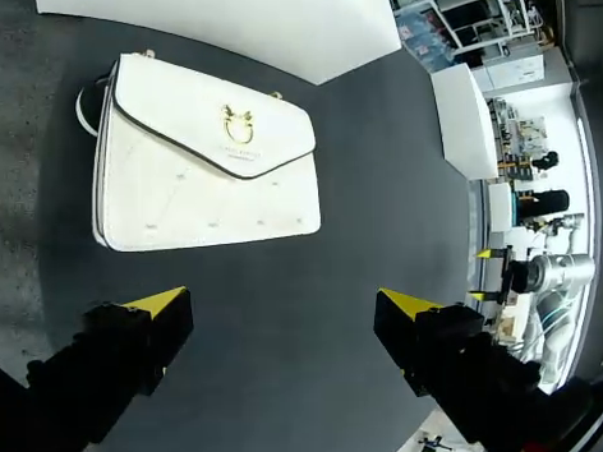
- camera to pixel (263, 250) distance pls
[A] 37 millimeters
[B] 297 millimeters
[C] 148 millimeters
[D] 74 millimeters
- [B]
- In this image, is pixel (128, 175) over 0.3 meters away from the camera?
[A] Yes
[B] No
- [B]
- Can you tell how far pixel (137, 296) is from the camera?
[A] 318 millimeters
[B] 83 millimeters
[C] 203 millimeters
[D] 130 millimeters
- [C]
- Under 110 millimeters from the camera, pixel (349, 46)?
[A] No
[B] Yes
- [A]
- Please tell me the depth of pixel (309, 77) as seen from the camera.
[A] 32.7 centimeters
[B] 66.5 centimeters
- [A]
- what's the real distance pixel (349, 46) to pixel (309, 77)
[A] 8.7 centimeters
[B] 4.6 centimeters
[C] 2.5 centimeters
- [A]
